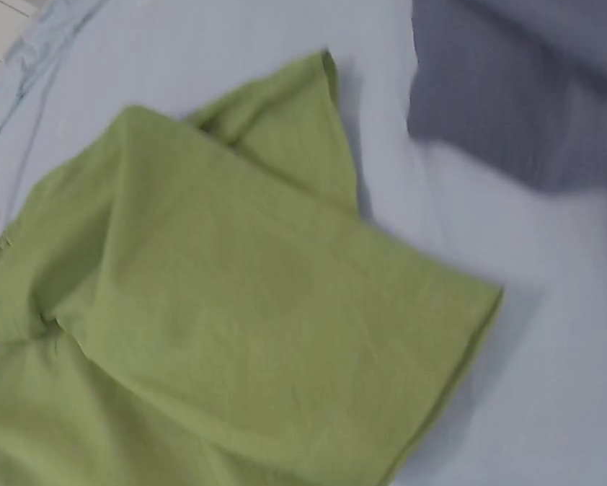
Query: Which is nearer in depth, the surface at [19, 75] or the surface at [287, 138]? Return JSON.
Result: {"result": "surface at [287, 138]"}
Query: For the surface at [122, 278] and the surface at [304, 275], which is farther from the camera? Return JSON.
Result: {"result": "surface at [122, 278]"}
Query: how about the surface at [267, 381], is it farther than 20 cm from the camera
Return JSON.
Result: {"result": false}
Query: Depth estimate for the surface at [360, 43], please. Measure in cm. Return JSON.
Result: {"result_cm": 18.9}
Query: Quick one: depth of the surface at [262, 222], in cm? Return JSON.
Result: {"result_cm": 16.0}
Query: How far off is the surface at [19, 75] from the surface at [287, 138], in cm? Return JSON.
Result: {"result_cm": 94.6}
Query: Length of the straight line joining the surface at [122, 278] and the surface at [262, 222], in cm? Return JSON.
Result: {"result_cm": 7.3}
